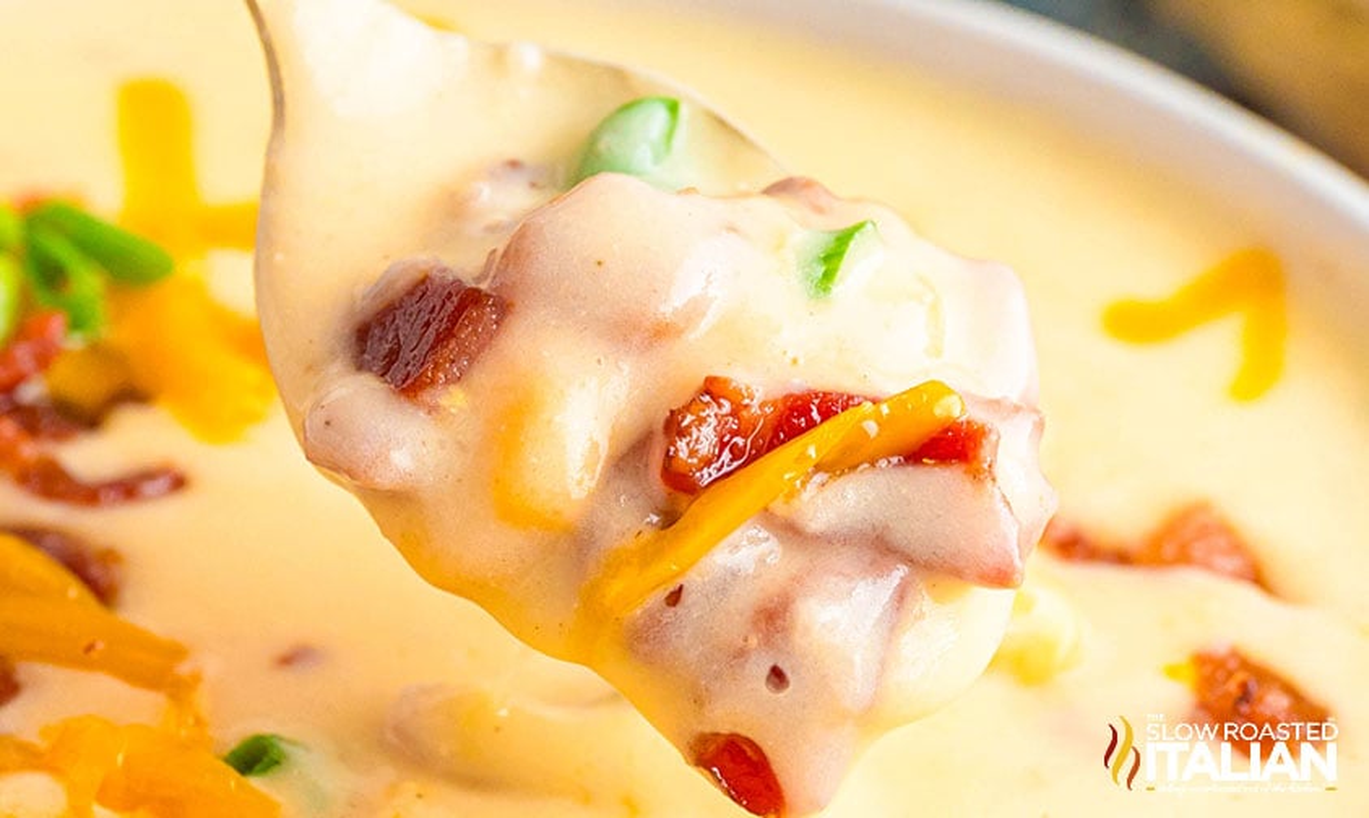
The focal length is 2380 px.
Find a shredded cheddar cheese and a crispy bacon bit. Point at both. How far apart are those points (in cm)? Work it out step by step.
Shredded cheddar cheese: at (760, 492), depth ≈ 12.7 cm
Crispy bacon bit: at (781, 421), depth ≈ 13.0 cm
Offset in the image plane ≈ 0.4 cm
Depth offset = 13.0 − 12.7 = 0.3 cm
Distance = √(offset in the image plane² + depth offset²) = √(0.4² + 0.3²) = 0.5 cm
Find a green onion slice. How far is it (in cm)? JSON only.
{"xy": [104, 244], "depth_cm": 18.5}
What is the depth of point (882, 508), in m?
0.130
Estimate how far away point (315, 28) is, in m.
0.152
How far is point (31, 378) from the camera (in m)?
0.179
